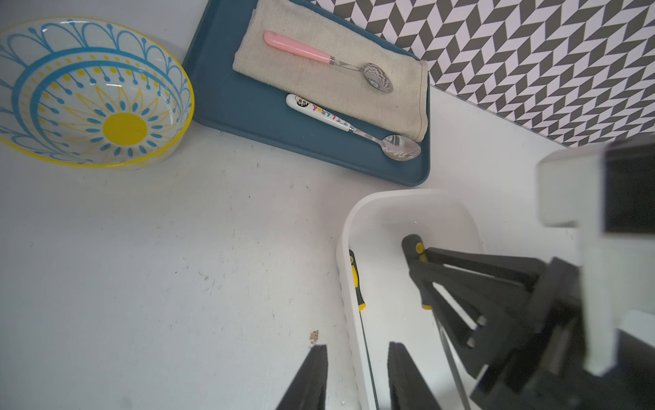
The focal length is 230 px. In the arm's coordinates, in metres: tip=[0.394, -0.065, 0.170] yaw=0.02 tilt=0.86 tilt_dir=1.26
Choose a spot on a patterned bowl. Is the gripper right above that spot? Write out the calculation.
Patterned bowl: pixel (96, 91)
Going straight down, the gripper lands at: (287, 318)
Gap right in the image ≈ -0.201 m
Gap up in the image ≈ 0.199 m
Image right, in the arm's axes = (cos(yaw), sin(yaw)) = (cos(0.02), sin(0.02)) = (1.000, 0.020)
Image up, in the arm's axes = (-sin(yaw), cos(yaw)) = (-0.020, 1.000)
Move = gap right * image right + gap up * image up = -0.201 * (1.000, 0.020) + 0.199 * (-0.020, 1.000) = (-0.205, 0.195) m
New position = tip + move = (0.394, -0.065) + (-0.205, 0.195) = (0.189, 0.130) m
Distance to move = sqrt((-0.205)^2 + 0.195^2) = 0.283 m
Lined up (within 0.02 m)? 0.283 >= 0.02, so no
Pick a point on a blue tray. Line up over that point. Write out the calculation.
Blue tray: pixel (226, 91)
Going straight down, the gripper lands at: (287, 318)
Gap right in the image ≈ -0.093 m
Gap up in the image ≈ 0.243 m
Image right, in the arm's axes = (cos(yaw), sin(yaw)) = (cos(0.02), sin(0.02)) = (1.000, 0.020)
Image up, in the arm's axes = (-sin(yaw), cos(yaw)) = (-0.020, 1.000)
Move = gap right * image right + gap up * image up = -0.093 * (1.000, 0.020) + 0.243 * (-0.020, 1.000) = (-0.098, 0.241) m
New position = tip + move = (0.394, -0.065) + (-0.098, 0.241) = (0.296, 0.176) m
Distance to move = sqrt((-0.098)^2 + 0.241^2) = 0.260 m
Lined up already (within 0.02 m)? 0.260 >= 0.02, so no
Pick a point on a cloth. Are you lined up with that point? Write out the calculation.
Cloth: pixel (337, 89)
Going straight down, the gripper lands at: (287, 318)
Gap right in the image ≈ 0.047 m
Gap up in the image ≈ 0.281 m
Image right, in the arm's axes = (cos(yaw), sin(yaw)) = (cos(0.02), sin(0.02)) = (1.000, 0.020)
Image up, in the arm's axes = (-sin(yaw), cos(yaw)) = (-0.020, 1.000)
Move = gap right * image right + gap up * image up = 0.047 * (1.000, 0.020) + 0.281 * (-0.020, 1.000) = (0.041, 0.282) m
New position = tip + move = (0.394, -0.065) + (0.041, 0.282) = (0.435, 0.217) m
Distance to move = sqrt(0.041^2 + 0.282^2) = 0.285 m
Lined up (within 0.02 m)? 0.285 >= 0.02, so no
